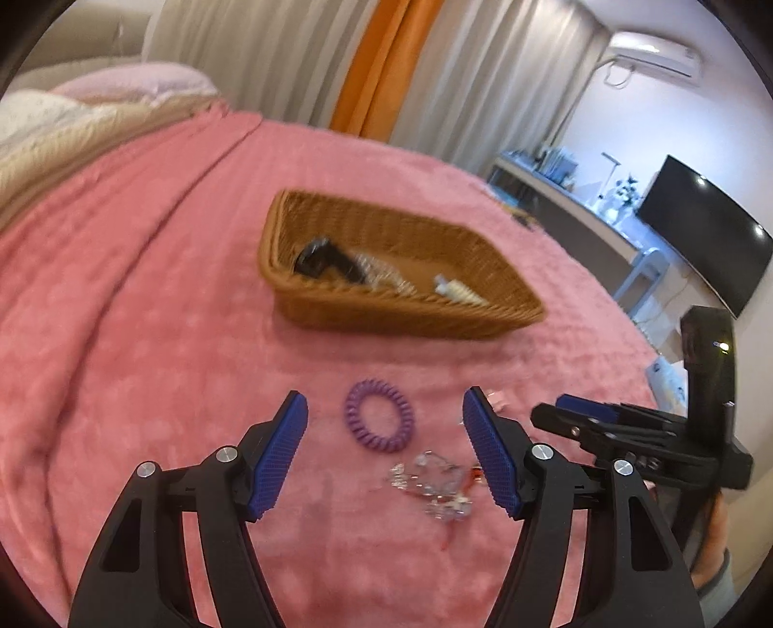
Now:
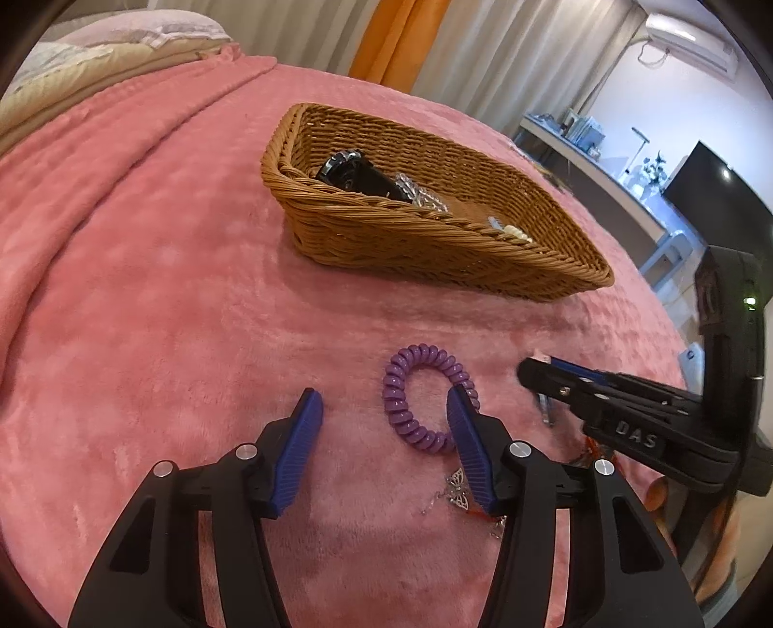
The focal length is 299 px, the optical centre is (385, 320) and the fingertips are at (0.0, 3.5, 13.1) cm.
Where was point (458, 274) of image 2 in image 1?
[405, 327]
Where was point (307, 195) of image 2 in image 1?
[288, 286]
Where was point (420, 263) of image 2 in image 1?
[373, 322]
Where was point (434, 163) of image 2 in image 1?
[392, 233]
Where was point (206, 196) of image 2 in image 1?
[214, 271]
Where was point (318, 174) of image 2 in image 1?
[296, 262]
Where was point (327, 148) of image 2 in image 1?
[304, 228]
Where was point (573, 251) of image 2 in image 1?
[510, 296]
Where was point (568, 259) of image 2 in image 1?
[499, 307]
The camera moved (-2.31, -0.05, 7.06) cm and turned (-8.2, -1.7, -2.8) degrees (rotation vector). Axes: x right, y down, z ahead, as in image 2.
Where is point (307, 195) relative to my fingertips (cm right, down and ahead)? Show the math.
Same point in image 1: (288, 286)
Lens distortion: too large to triangulate
Depth ≈ 11.2 cm
Right of the camera ≈ -3.2 cm
Down from the camera ≈ -5.1 cm
Offset = (right, down, depth) - fingertips = (-3.2, -5.1, 11.2) - (0.0, 3.5, 13.1) = (-3.2, -8.6, -1.9) cm
Between the fingers? no
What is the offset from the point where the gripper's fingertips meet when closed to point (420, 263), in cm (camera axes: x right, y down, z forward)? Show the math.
Same point in image 1: (373, 322)
Lens distortion: small
Without the rotation = (373, 322) rotated by (8.2, 1.7, 2.8) degrees = (383, 279)
Shift in x = 383 - 420 = -37 px
Pixels from centre = 383 - 385 = -2 px
Depth = (focal length · move right - pixels from centre · move ahead) / shift = (299 · (-2.31) - (-2) · 7.06) / (-37) = (-690.69 - (-14.12)) / (-37) = -676.57 / (-37) = 18.3 cm
Right of the camera = (x - centre x) · depth / focal length = (420 - 385) · 18.3 / 299 = 2.1 cm
Down from the camera = (y - centre y) · depth / focal length = (263 - 320) · 18.3 / 299 = -3.5 cm
Offset = (right, down, depth) - fingertips = (2.1, -3.5, 18.3) - (0.0, 3.5, 13.1) = (2.1, -7.0, 5.2) cm
Between the fingers? no
